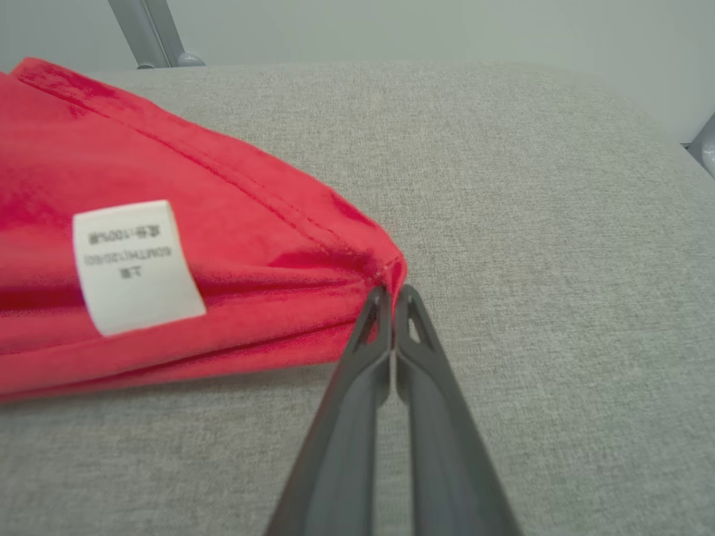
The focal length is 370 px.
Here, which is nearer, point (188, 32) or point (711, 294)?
point (711, 294)

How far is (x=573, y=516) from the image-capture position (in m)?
0.106

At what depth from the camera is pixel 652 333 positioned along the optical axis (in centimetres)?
14.1

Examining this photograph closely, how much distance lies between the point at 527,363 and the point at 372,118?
0.168 metres

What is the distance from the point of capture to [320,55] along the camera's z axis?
562 mm

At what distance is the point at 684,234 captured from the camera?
6.92 inches

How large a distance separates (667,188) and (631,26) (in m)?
0.523

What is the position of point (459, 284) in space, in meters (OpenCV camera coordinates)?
(0.043, 0.007, 0.153)

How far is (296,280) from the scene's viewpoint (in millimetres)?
123

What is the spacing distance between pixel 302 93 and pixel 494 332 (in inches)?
7.81

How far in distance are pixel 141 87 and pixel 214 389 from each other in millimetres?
229

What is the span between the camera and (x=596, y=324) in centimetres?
14.3

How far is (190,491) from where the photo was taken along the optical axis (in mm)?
110

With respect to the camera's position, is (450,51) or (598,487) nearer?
(598,487)

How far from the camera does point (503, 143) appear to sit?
0.702ft

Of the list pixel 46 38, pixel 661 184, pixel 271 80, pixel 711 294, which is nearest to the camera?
pixel 711 294

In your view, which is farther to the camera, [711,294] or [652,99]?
[652,99]

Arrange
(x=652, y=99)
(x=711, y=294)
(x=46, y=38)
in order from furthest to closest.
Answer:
(x=652, y=99), (x=46, y=38), (x=711, y=294)

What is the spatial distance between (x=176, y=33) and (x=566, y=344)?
0.640 m

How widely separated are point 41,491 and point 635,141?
33.8 cm

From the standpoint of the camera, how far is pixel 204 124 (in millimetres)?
219

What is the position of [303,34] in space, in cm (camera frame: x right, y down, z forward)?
(-7.9, -34.4, 53.9)

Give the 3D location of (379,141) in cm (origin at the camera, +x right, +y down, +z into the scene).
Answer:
(1.3, -7.3, 21.1)
